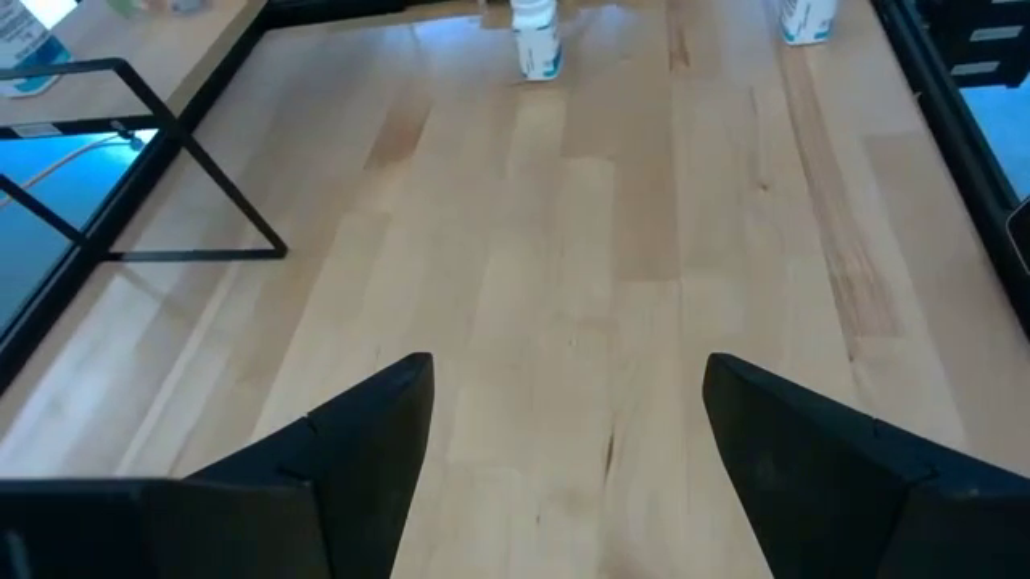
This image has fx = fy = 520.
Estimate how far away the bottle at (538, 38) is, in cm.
49.4
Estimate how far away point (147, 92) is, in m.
0.32
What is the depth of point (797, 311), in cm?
32.9
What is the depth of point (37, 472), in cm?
36.5
